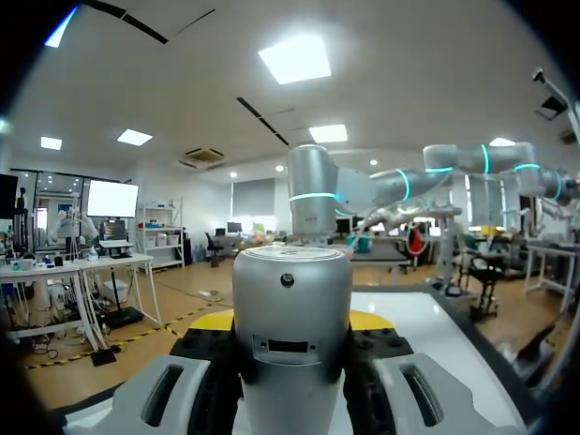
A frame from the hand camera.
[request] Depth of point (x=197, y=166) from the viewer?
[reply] 462.1 cm.
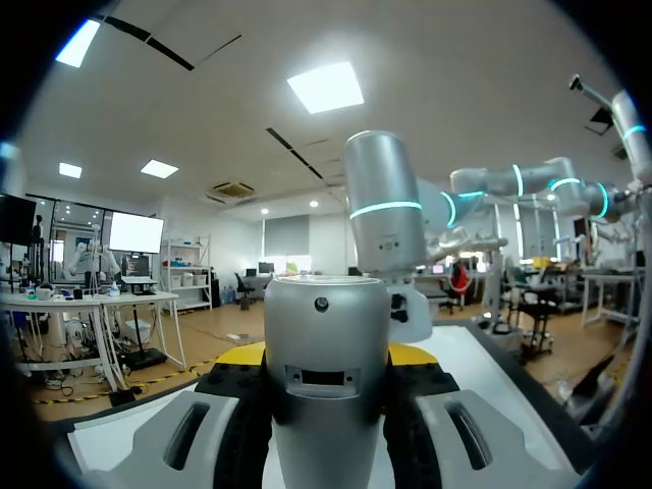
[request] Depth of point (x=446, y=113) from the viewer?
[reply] 184.2 cm.
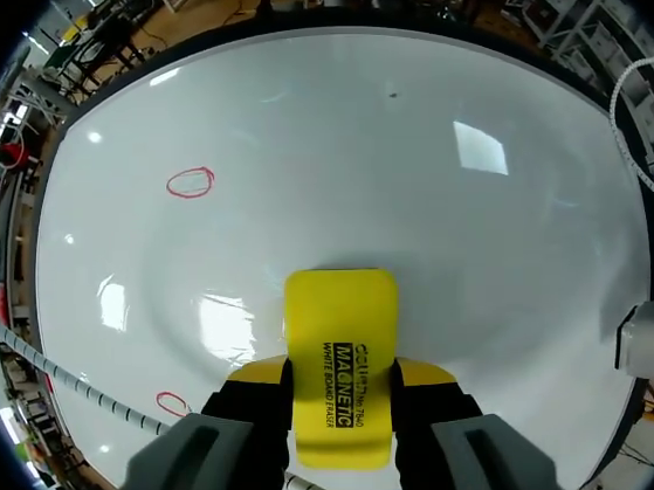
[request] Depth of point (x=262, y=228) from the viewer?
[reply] 13.7 cm.
